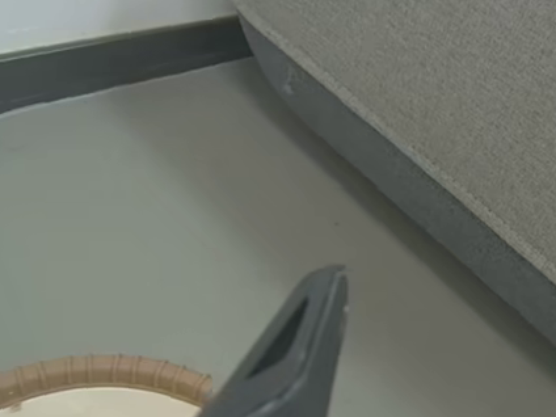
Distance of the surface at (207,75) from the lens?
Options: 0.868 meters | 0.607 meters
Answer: 0.607 meters
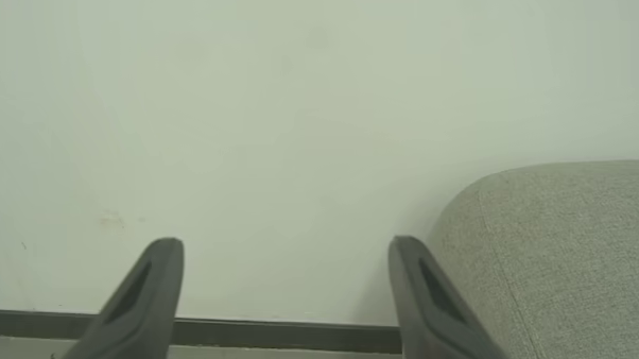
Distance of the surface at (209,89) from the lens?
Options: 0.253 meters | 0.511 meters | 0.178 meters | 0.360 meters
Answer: 0.511 meters
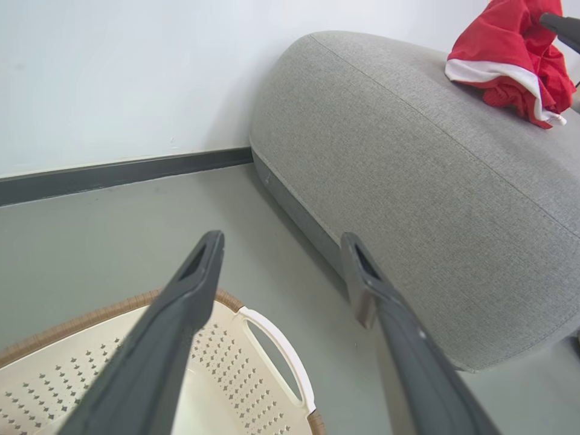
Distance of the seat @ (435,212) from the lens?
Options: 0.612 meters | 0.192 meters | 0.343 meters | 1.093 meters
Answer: 0.343 meters
